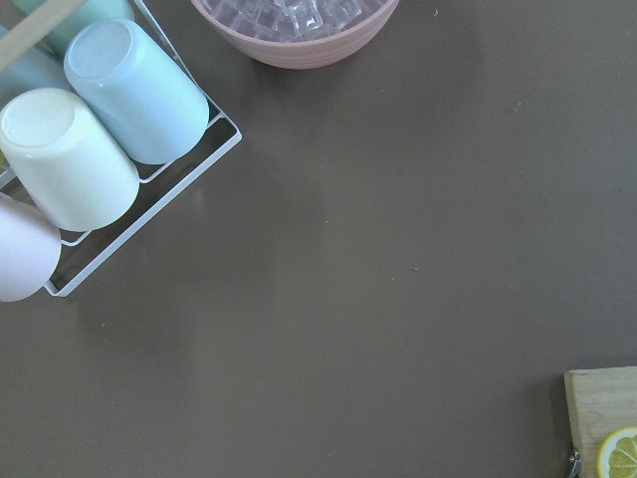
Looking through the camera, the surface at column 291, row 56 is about 37.1cm away.
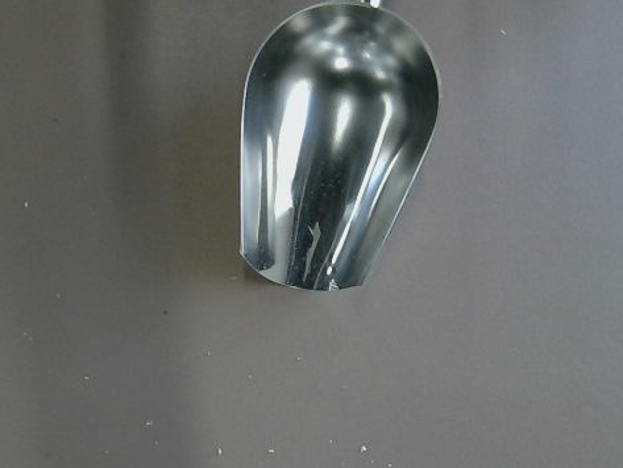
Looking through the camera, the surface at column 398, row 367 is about 34.2cm away.
